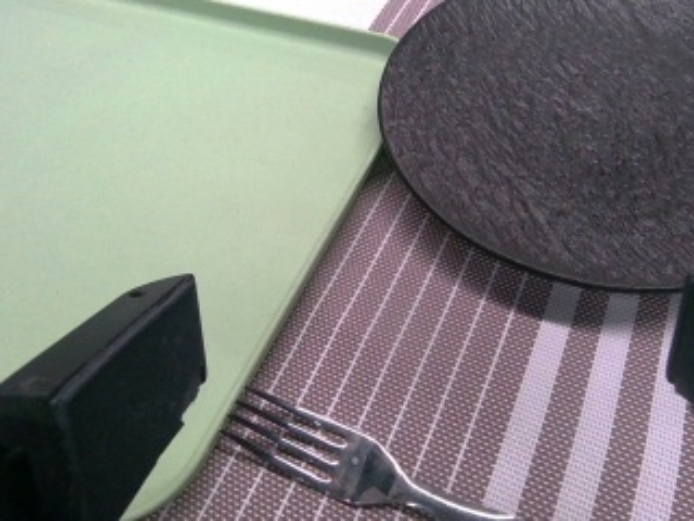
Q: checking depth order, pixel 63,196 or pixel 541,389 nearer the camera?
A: pixel 541,389
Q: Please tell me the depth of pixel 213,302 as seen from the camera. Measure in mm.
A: 211 mm
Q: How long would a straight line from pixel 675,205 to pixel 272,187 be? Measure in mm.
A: 185 mm
